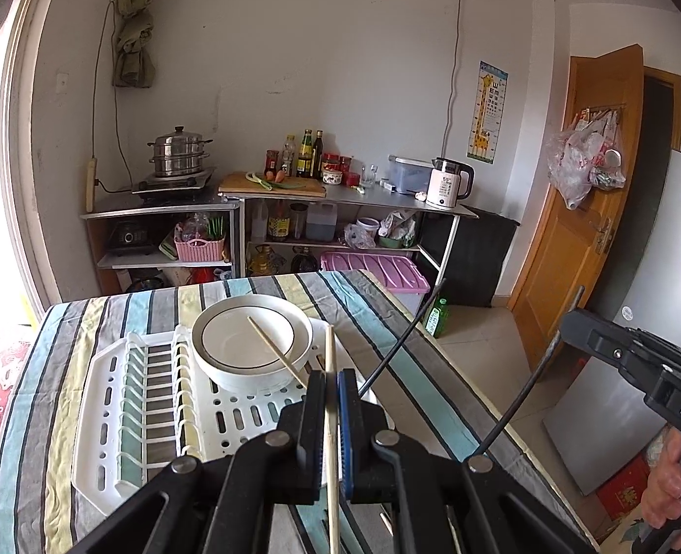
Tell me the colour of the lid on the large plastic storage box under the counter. The lid is pinkish purple.
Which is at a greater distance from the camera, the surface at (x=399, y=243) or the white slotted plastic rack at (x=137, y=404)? surface at (x=399, y=243)
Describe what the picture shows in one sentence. A black gripper holds a chopstick over a table with a striped cloth, where bowls sit on a dish rack, with a kitchen counter and an open door in the background.
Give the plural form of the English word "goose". The plural of "goose" is "geese".
